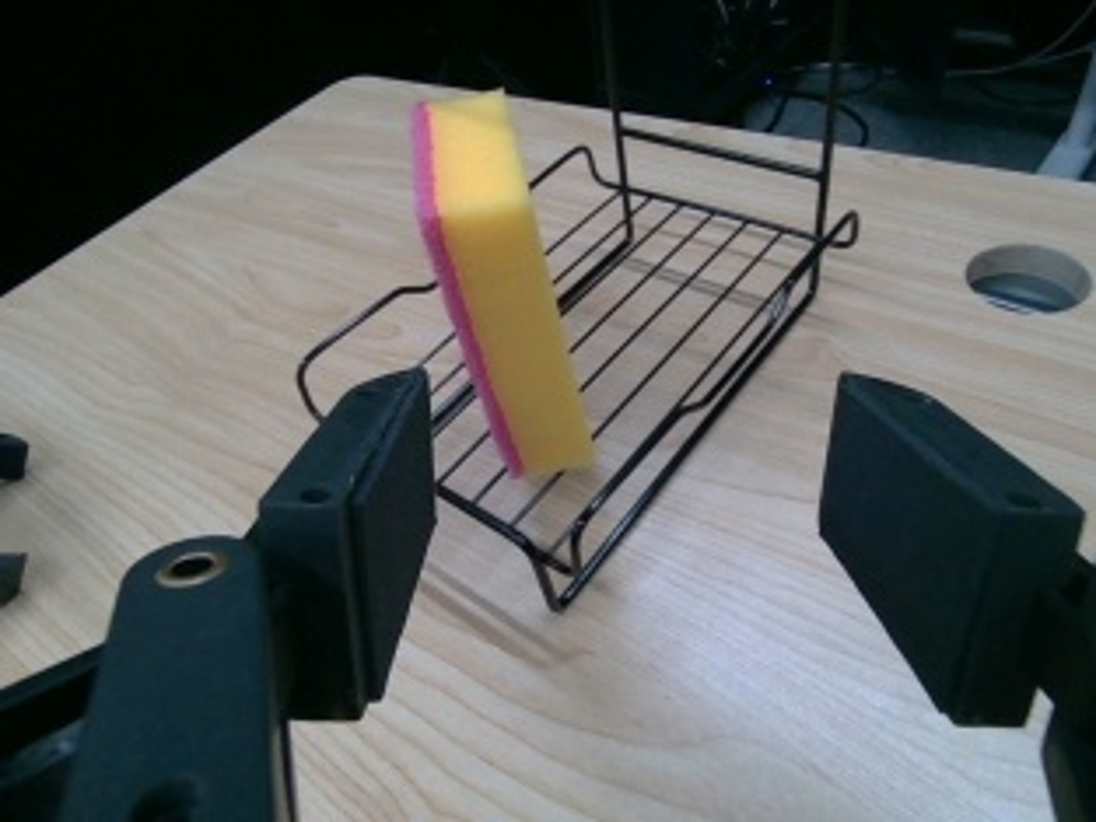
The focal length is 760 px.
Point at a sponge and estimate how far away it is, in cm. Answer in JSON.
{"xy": [477, 215], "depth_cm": 19.0}
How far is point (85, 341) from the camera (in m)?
0.444
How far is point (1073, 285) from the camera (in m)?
0.345
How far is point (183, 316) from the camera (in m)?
0.443
